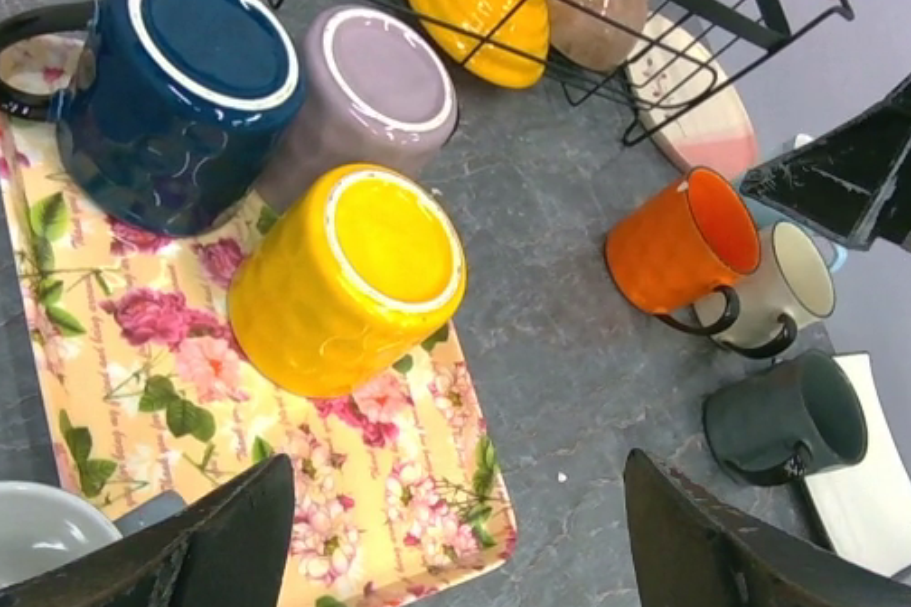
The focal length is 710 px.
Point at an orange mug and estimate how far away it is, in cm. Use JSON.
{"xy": [684, 246], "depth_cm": 49.7}
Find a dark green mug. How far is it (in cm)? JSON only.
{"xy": [785, 425], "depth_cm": 49.9}
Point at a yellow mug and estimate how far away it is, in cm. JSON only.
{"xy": [355, 273], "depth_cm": 28.8}
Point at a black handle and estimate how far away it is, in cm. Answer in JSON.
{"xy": [62, 18], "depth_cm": 27.9}
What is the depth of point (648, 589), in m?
0.131
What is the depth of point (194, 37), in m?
0.277
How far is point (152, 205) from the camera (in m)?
0.313
